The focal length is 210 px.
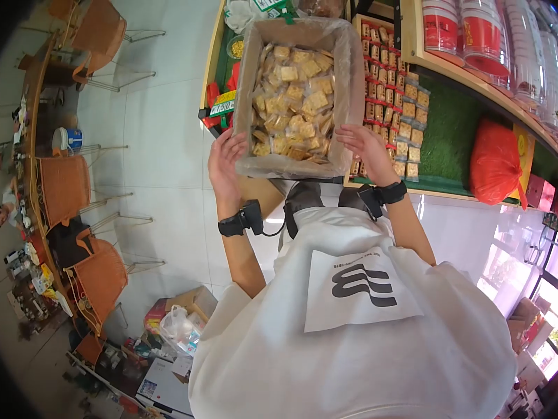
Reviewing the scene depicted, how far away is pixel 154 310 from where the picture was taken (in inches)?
62.31

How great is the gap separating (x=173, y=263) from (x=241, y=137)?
161.4 cm

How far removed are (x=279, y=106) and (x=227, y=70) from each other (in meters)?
0.32

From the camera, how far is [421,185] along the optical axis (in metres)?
0.71

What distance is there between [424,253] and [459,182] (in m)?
0.66

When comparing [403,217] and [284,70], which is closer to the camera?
[403,217]

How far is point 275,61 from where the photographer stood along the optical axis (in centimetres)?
58.6

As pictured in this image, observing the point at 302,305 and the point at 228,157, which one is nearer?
the point at 302,305

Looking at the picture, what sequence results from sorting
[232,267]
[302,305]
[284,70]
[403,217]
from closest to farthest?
[302,305], [403,217], [232,267], [284,70]

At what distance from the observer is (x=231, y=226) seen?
40.6 cm

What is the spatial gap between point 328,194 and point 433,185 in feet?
2.28

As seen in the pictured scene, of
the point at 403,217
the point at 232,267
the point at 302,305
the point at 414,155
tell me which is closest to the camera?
the point at 302,305

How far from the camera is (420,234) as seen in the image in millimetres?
351

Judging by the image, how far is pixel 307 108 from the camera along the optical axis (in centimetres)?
64.0

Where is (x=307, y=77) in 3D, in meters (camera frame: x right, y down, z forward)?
(0.089, -0.430, 0.599)

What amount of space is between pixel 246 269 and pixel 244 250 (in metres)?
0.04

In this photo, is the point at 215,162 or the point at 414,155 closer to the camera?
the point at 215,162

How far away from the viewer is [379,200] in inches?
15.36

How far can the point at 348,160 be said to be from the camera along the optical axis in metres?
0.55

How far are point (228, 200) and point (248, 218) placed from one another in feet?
0.20

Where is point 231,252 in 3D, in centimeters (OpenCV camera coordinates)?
(-9.7, 8.8, 42.6)

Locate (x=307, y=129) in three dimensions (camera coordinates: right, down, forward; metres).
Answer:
(0.093, -0.263, 0.664)

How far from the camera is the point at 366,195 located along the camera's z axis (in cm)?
39.6
